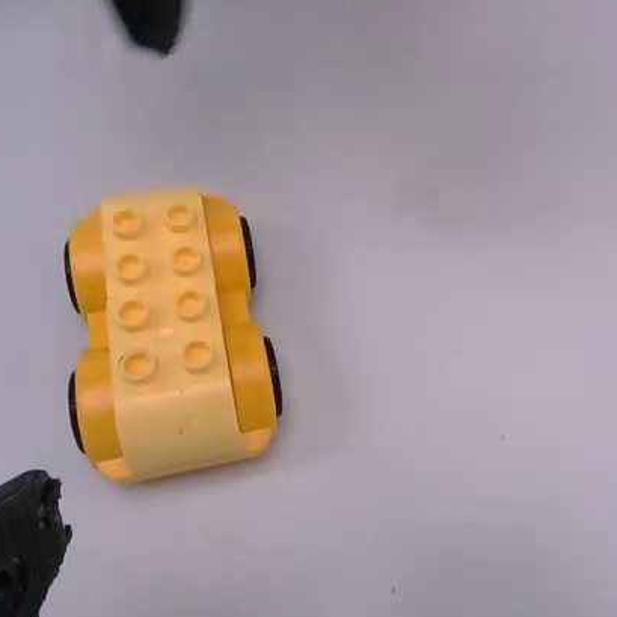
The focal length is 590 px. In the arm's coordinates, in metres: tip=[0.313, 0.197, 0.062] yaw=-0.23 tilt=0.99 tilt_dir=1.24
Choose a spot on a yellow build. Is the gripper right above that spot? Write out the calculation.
Yellow build: at (172, 391)
Where the gripper would land: (303, 561)
Offset right in the picture ≈ -0.040 m
Offset up in the picture ≈ 0.038 m
Picture right, in the arm's axes = (cos(yaw), sin(yaw)) = (cos(-0.23), sin(-0.23)) = (0.974, -0.228)
Picture up, in the arm's axes = (-sin(yaw), cos(yaw)) = (0.228, 0.974)
Move = offset right · picture right + offset up · picture up = -0.040 · (0.974, -0.228) + 0.038 · (0.228, 0.974) = (-0.030, 0.046) m
Goal = tip + move = (0.313, 0.197) + (-0.030, 0.046) = (0.283, 0.243) m
Distance to move = √((-0.030)² + 0.046²) = 0.055 m
Lined up (within 0.02 m)? 0.055 ≥ 0.02, so no
